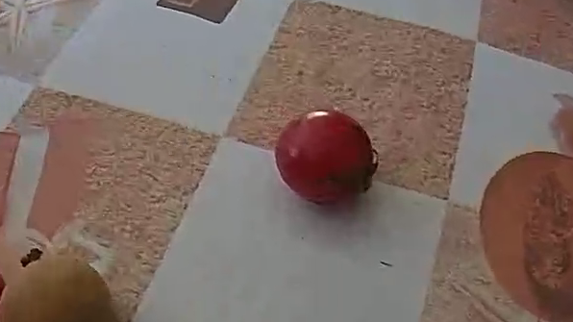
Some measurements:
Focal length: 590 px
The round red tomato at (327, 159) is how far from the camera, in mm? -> 137 millimeters
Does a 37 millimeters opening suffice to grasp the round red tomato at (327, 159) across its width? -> Yes
